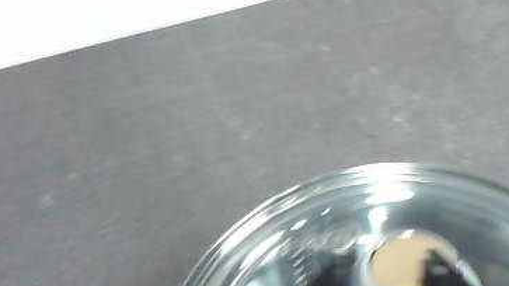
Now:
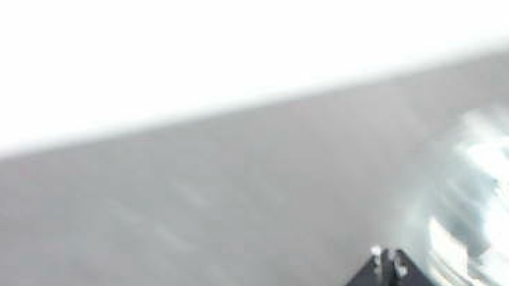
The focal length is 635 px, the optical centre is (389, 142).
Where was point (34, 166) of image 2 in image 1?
out of view
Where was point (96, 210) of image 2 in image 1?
out of view
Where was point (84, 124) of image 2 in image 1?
out of view
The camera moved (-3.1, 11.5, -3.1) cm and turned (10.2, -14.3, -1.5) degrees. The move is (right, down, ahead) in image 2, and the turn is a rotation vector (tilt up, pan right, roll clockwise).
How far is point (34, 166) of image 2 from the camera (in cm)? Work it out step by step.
Same point in image 1: out of view, so can't triangulate
Depth ≈ 72.3 cm
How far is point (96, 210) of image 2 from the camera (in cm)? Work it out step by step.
Same point in image 1: out of view, so can't triangulate
Depth ≈ 63.4 cm
